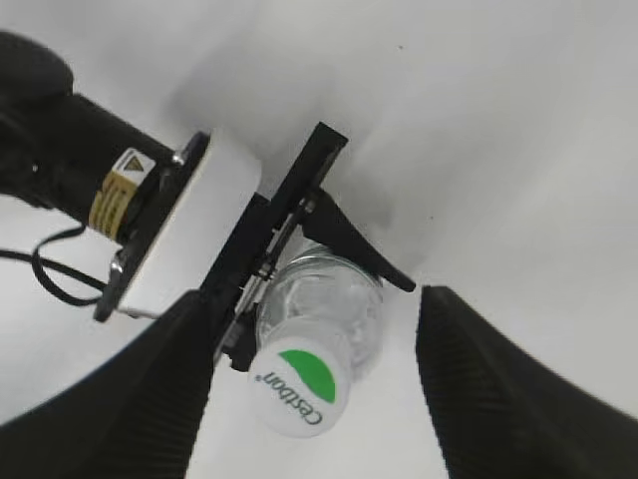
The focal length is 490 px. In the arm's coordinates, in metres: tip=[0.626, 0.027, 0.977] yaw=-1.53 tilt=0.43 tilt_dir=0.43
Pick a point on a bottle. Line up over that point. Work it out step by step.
Bottle: at (320, 308)
Where the gripper would land: (348, 274)
Offset right in the picture ≈ -0.011 m
Offset up in the picture ≈ -0.013 m
Picture right, in the arm's axes = (cos(yaw), sin(yaw)) = (cos(-1.53), sin(-1.53)) = (0.041, -0.999)
Picture up, in the arm's axes = (-sin(yaw), cos(yaw)) = (0.999, 0.041)
Move = offset right × picture right + offset up × picture up = -0.011 × (0.041, -0.999) + (-0.013) × (0.999, 0.041) = (-0.013, 0.010) m
New position = tip + move = (0.626, 0.027) + (-0.013, 0.010) = (0.613, 0.037) m
Length of the move = √((-0.013)² + 0.010²) = 0.016 m
Lined up to begin with (within 0.02 m)? 0.016 < 0.02, so yes
